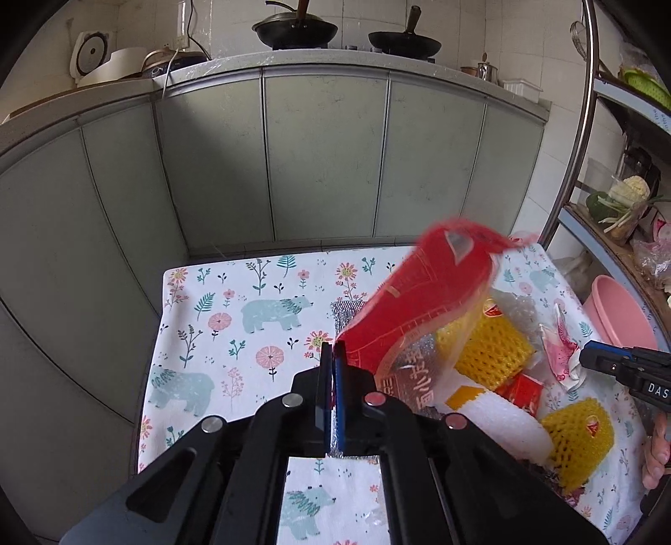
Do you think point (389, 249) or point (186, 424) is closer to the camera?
point (186, 424)
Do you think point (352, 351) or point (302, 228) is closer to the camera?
point (352, 351)
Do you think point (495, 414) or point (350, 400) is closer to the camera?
point (350, 400)
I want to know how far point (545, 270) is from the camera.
28.1 cm
